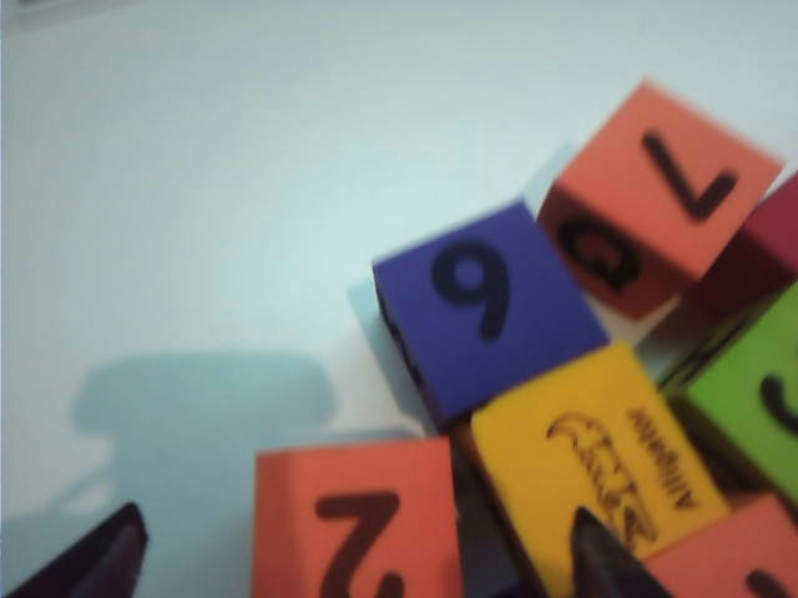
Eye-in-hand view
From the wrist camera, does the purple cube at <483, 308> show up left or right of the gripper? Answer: Right.
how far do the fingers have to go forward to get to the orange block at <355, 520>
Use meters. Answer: 0.031 m.
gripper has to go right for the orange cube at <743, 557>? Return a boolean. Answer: True
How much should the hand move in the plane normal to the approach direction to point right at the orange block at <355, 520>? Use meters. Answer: 0.004 m left, then 0.036 m down.
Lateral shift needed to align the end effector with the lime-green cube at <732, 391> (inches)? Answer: 3.7 in right.
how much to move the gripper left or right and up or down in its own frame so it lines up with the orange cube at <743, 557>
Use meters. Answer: 0.089 m right, then 0.040 m down.
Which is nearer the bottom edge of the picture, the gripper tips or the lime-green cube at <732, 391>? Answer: The gripper tips.
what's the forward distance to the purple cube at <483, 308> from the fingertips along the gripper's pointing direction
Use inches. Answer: 2.9 in.
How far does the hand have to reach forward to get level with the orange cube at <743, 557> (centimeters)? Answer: 2.5 cm.
